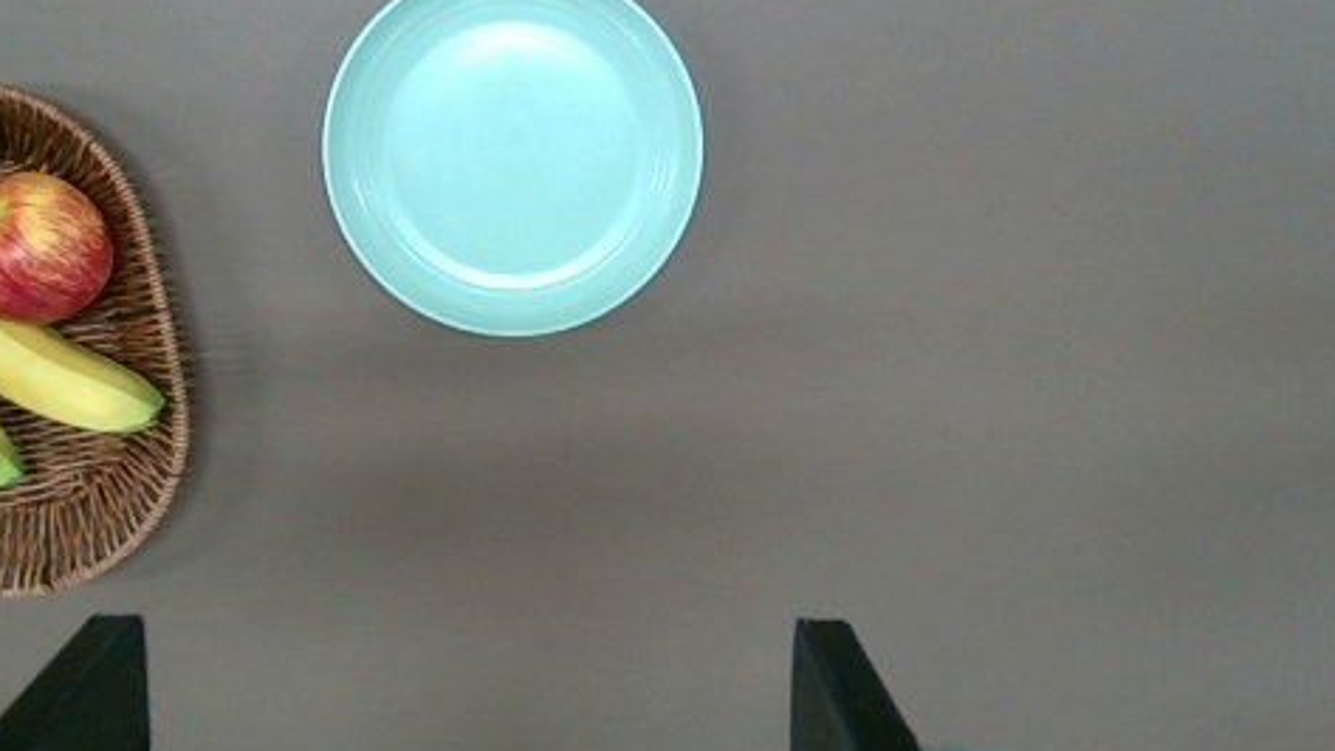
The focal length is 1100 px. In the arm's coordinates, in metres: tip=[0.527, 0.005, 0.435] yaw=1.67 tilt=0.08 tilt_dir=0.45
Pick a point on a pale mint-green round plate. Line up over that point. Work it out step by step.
Pale mint-green round plate: pixel (512, 145)
Where the gripper would land: (500, 211)
Error right in the picture ≈ 0.008 m
Error up in the picture ≈ 0.035 m
Picture right, in the arm's axes = (cos(yaw), sin(yaw)) = (cos(1.67), sin(1.67)) = (-0.099, 0.995)
Picture up, in the arm's axes = (-sin(yaw), cos(yaw)) = (-0.995, -0.099)
Move = error right * picture right + error up * picture up = 0.008 * (-0.099, 0.995) + 0.035 * (-0.995, -0.099) = (-0.036, 0.004) m
New position = tip + move = (0.527, 0.005) + (-0.036, 0.004) = (0.491, 0.009) m
Distance to move = sqrt((-0.036)^2 + 0.004^2) = 0.036 m
Lined up to begin with (within 0.02 m)? 0.036 >= 0.02, so no
